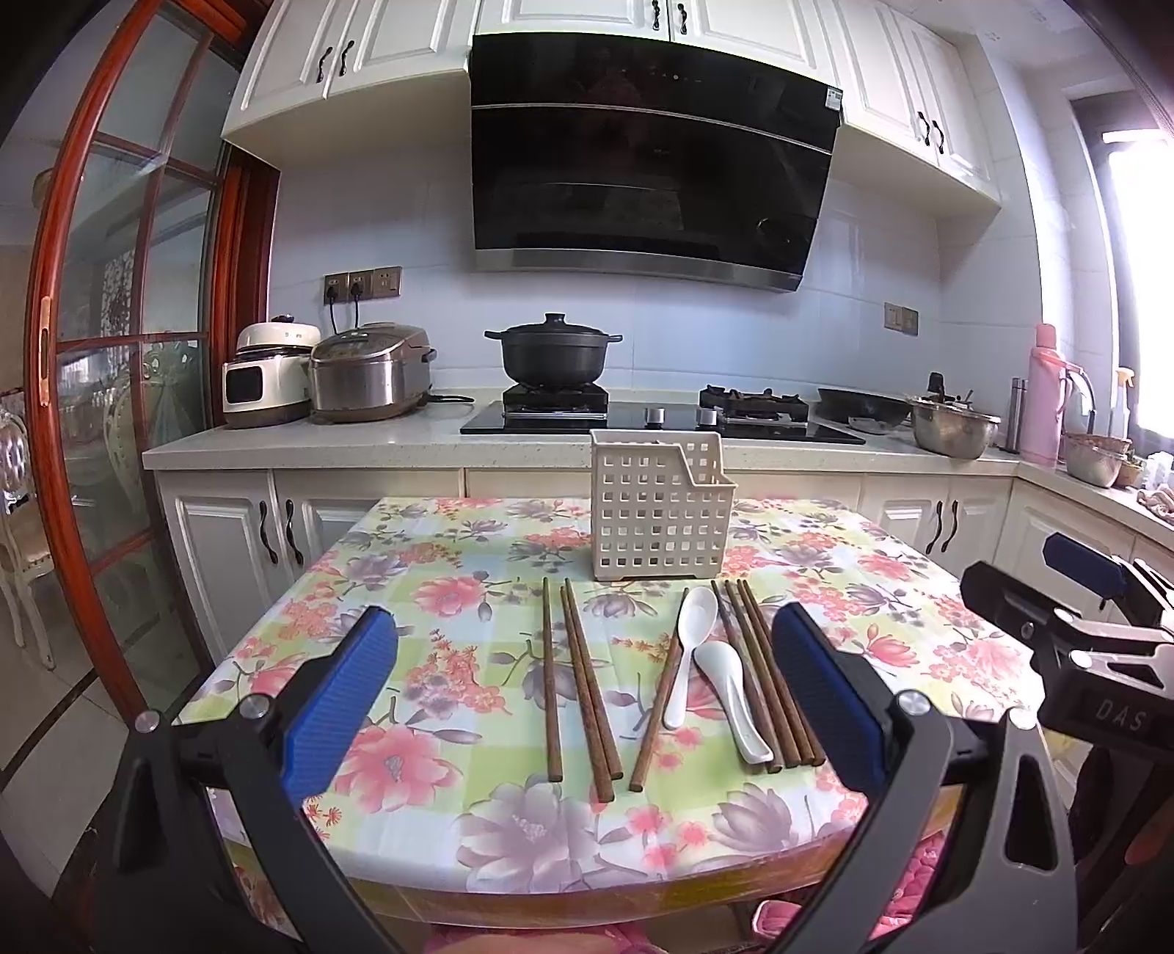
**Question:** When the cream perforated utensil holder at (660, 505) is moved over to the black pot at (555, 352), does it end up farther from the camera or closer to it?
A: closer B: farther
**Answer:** B

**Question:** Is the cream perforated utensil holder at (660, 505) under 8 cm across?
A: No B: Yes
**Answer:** A

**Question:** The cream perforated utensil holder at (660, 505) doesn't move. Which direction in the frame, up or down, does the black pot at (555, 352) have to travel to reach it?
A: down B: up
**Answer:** A

